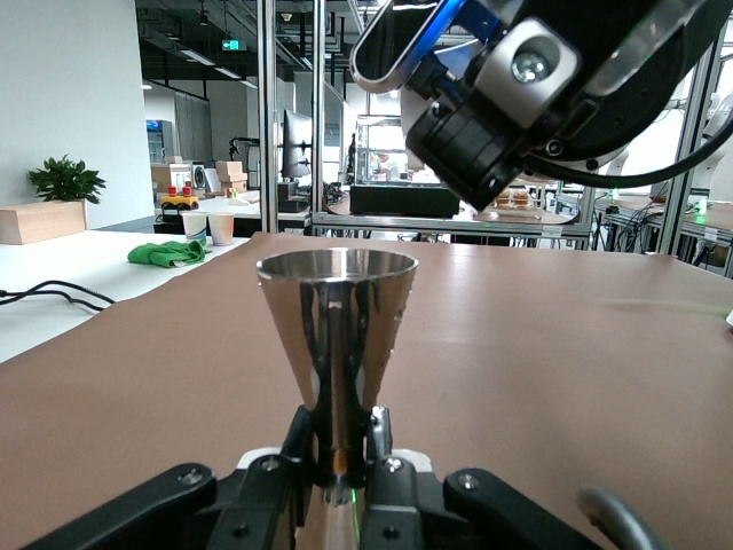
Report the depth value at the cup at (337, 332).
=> About 11.8 cm.
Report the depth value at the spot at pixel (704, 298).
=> About 84.1 cm.
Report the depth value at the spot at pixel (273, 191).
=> About 130.8 cm.
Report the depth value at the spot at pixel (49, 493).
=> About 31.1 cm.
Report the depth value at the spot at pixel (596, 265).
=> About 110.8 cm.
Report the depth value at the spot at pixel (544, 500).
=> About 32.2 cm.
